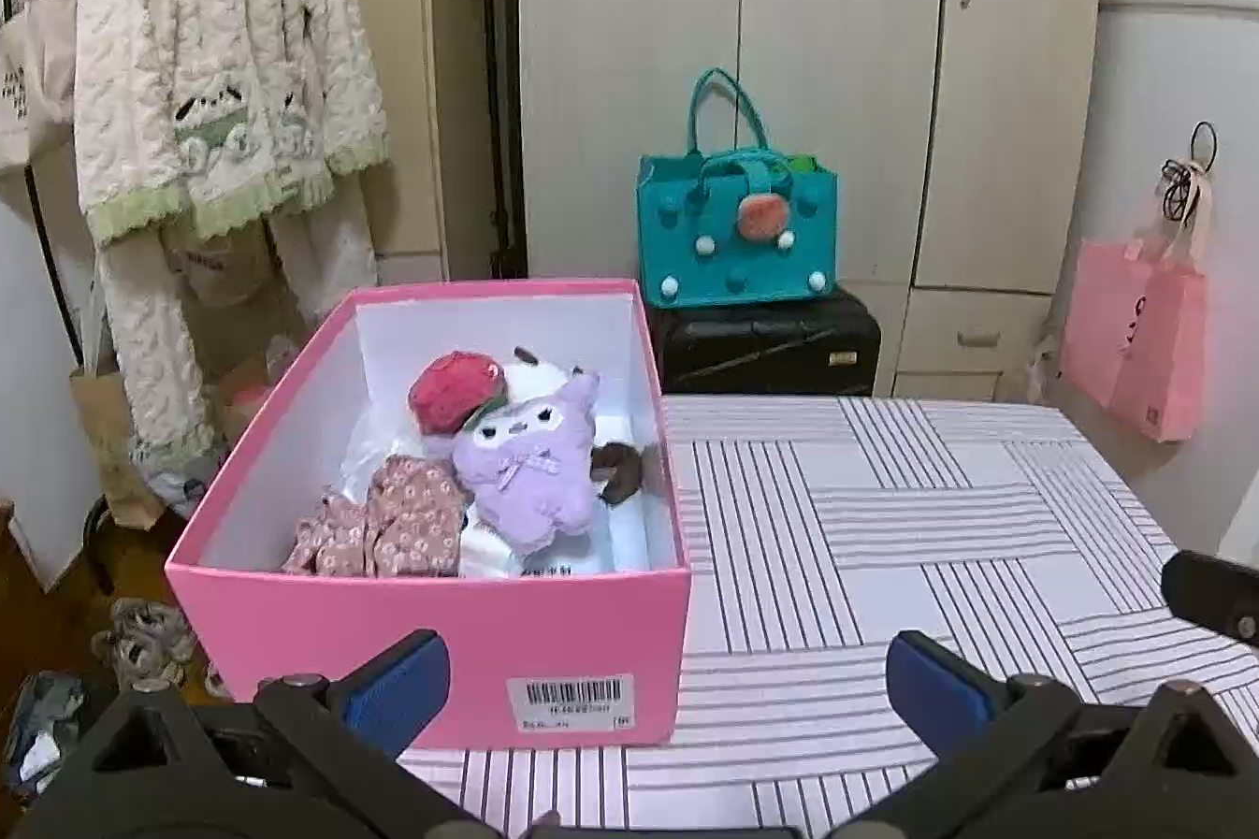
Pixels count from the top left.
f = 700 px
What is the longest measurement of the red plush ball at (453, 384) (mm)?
about 52 millimetres
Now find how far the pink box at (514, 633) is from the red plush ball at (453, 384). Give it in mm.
about 170 millimetres
